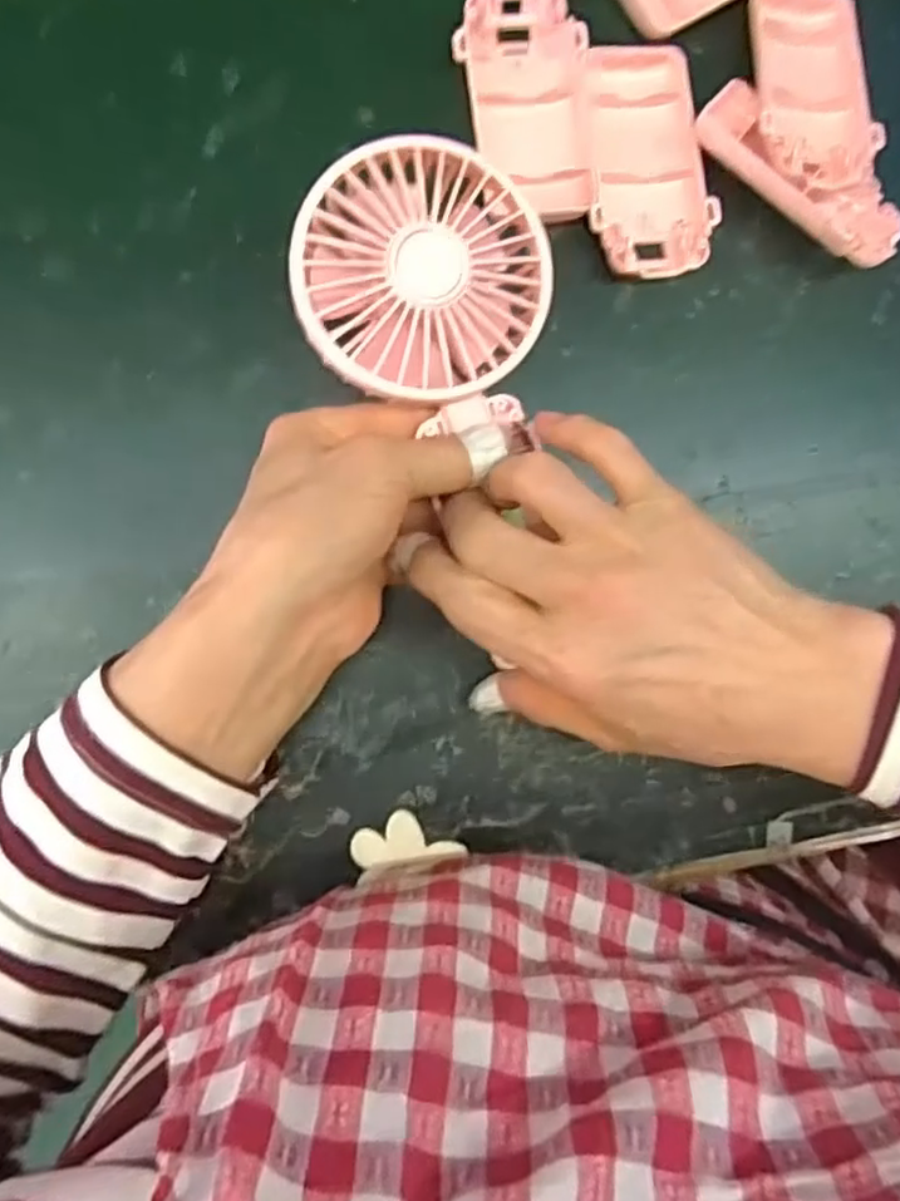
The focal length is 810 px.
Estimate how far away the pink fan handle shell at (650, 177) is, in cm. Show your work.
Edges: (644, 45), (659, 279)
True size ≈ 9.6 cm
Size in the image = √((659 − 644)² + (279 − 45)²) = 234 px
Distance from the camera = focal length × true size ÷ size in the image = 810 × 9.6 ÷ 234 = 33.2 cm
